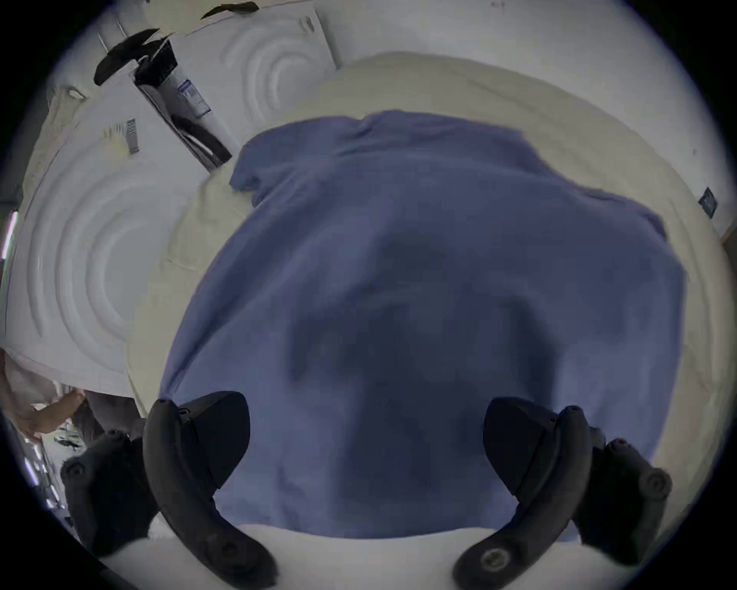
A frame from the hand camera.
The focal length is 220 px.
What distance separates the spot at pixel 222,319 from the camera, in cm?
Around 14.9 cm

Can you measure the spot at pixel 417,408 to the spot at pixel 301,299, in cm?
Around 9.7 cm

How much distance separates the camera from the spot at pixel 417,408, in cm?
Around 10.5 cm

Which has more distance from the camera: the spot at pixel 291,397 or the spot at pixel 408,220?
The spot at pixel 408,220

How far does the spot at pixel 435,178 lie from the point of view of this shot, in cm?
Around 14.6 cm

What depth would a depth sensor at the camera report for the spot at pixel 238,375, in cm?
Around 13.2 cm

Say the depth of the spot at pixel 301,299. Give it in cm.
Around 13.9 cm

